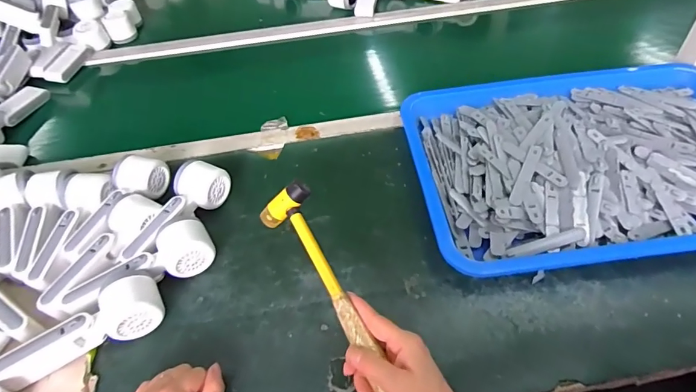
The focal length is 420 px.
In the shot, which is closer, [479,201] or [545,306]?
[545,306]

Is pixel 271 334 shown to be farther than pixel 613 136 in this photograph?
No

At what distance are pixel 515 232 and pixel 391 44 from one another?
49.21 inches

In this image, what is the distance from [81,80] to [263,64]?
536mm

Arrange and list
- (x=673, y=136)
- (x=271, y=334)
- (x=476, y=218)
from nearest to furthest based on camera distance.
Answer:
(x=271, y=334) → (x=476, y=218) → (x=673, y=136)

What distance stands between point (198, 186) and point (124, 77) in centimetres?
59.2

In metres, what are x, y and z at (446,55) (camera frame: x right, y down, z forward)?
(0.385, -0.549, 1.642)

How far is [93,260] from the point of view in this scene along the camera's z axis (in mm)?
489

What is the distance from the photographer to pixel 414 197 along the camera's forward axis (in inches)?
22.66

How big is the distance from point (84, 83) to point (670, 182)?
105.6cm

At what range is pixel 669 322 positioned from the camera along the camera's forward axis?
0.444m

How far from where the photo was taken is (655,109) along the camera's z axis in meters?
0.617

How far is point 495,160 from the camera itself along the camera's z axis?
1.821ft

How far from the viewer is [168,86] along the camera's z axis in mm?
1073

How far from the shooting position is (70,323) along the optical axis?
0.430 metres

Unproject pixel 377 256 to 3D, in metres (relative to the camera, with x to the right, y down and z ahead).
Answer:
(0.036, 0.074, 0.522)

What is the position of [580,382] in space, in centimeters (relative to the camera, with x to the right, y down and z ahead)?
(22.3, 17.8, 41.4)

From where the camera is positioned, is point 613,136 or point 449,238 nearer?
point 449,238

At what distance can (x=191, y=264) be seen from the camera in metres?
0.494

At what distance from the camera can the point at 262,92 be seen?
1.333 metres

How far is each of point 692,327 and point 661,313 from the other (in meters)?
0.028

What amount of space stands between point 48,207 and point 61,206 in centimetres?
1.8

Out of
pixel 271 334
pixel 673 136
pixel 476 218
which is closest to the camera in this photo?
pixel 271 334
